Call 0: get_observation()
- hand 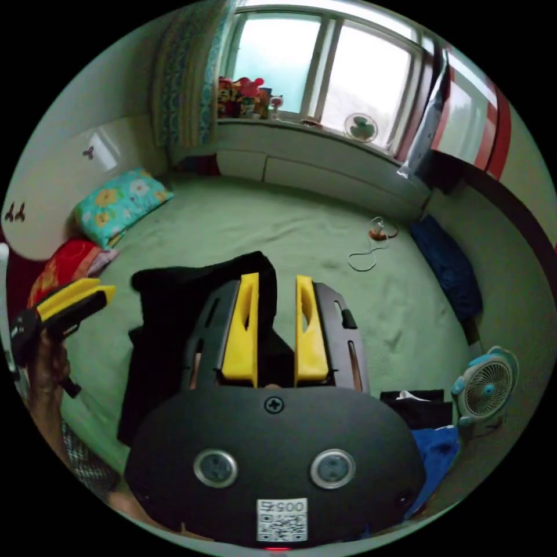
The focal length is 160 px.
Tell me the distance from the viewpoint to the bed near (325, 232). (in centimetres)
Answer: 84.3 centimetres.
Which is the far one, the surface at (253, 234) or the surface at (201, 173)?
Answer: The surface at (201, 173).
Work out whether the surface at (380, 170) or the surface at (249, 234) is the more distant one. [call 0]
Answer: The surface at (380, 170).
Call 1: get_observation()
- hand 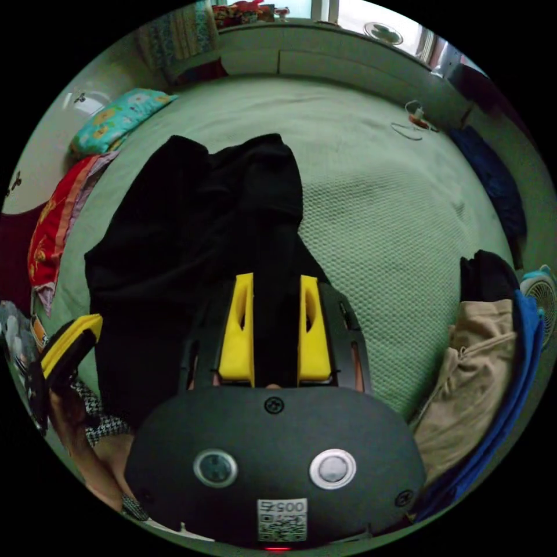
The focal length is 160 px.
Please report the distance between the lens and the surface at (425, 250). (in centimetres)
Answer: 22.3 centimetres.
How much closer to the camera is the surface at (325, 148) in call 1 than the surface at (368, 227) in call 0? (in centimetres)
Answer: 69.8 centimetres.
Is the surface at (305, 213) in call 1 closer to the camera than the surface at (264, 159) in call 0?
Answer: Yes.
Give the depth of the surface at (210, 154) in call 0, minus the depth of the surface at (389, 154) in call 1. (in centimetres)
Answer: 75.3 centimetres.
